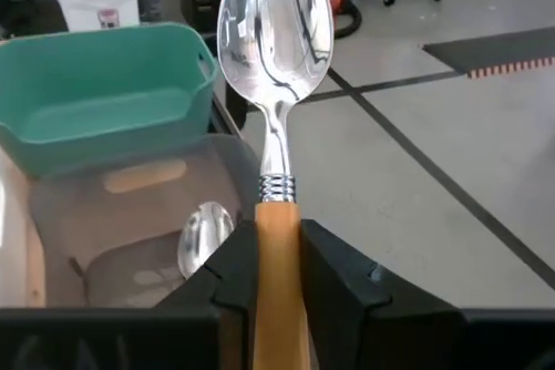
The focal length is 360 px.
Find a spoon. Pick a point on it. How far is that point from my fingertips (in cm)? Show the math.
Where the fingertips would meet: pixel (276, 233), depth ≈ 10.9 cm
Spoon: pixel (208, 227), depth ≈ 25.6 cm
Forward = object depth − fingertip depth = 25.6 − 10.9 = 14.7 cm
Right of the fingertips ≈ -3.4 cm
Down from the fingertips ≈ 2.1 cm
Distance = √(forward² + right² + down²) = √(14.7² + (-3.4)² + 2.1²) = 15.2 cm
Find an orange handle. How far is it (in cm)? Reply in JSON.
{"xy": [281, 351], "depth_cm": 9.0}
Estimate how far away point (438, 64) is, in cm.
224.1
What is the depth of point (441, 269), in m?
1.22
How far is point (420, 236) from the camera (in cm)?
132.0
